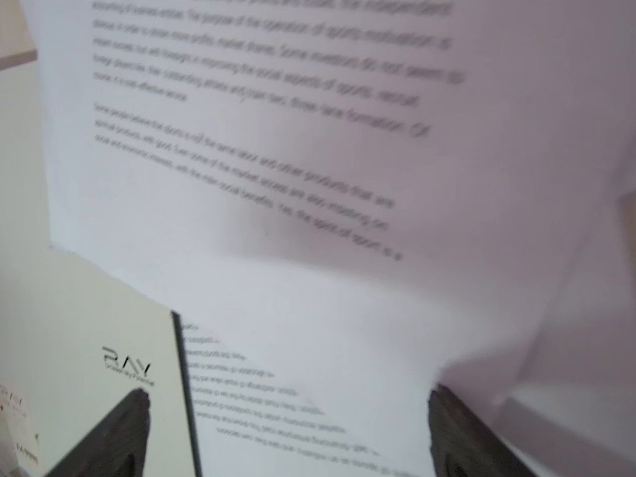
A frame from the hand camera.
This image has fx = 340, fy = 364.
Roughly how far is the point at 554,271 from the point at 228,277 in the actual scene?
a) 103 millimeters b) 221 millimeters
a
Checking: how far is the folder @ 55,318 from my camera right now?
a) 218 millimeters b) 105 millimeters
a
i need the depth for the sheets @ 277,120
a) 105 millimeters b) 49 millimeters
a
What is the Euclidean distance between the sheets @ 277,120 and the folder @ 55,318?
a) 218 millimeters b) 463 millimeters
a
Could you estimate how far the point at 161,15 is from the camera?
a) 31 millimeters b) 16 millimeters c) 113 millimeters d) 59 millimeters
c
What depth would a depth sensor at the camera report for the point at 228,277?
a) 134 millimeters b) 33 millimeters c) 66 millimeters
a
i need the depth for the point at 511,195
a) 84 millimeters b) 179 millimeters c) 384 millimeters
a
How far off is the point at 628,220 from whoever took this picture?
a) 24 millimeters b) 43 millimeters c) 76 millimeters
c
